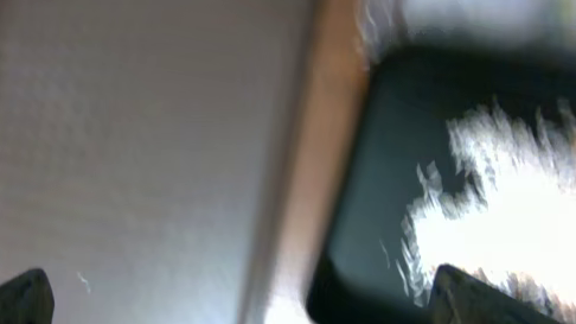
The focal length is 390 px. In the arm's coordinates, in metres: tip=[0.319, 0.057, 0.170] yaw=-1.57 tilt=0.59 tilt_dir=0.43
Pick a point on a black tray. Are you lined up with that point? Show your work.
Black tray: at (433, 83)
Where the gripper would land: (303, 235)
Gap right in the picture ≈ 0.086 m
Gap up in the picture ≈ 0.099 m
Picture right, in the arm's axes = (cos(yaw), sin(yaw)) = (cos(-1.57), sin(-1.57)) = (0.001, -1.000)
Picture up, in the arm's axes = (-sin(yaw), cos(yaw)) = (1.000, 0.001)
Move = gap right × picture right + gap up × picture up = 0.086 × (0.001, -1.000) + 0.099 × (1.000, 0.001) = (0.099, -0.086) m
New position = tip + move = (0.319, 0.057) + (0.099, -0.086) = (0.418, -0.029) m
Length of the move = √(0.099² + (-0.086)²) = 0.131 m
Lined up (within 0.02 m)? 0.131 ≥ 0.02, so no
